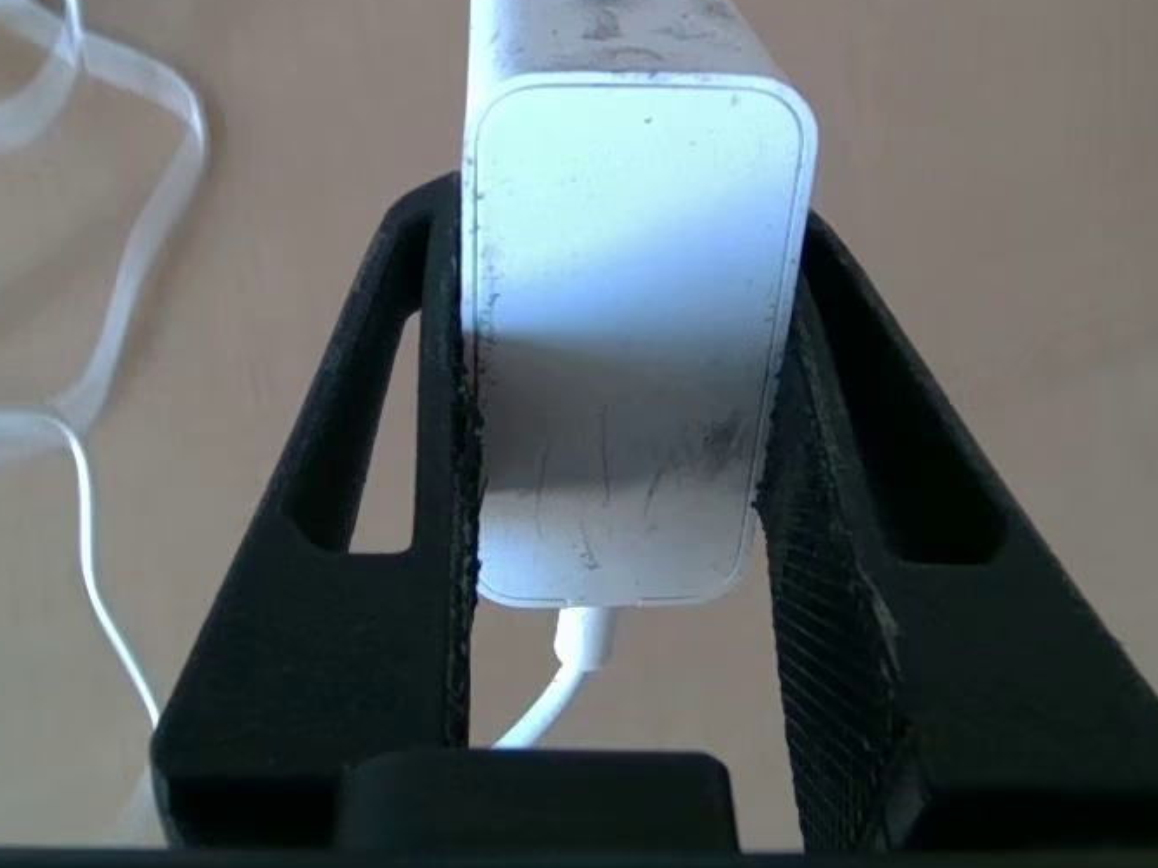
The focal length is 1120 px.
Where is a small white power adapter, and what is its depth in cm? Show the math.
Location: (629, 320)
Edge pixels: (463, 280), (794, 288)
Size in the image = √((794 - 463)² + (288 - 280)²) = 331 px
Actual size ≈ 2.9 cm
Distance = focal length · actual size / size in the image = 1120 · 2.9 / 331 = 9.8 cm
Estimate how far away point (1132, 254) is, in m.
0.30
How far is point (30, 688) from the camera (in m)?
0.26
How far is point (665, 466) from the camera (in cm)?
10.8
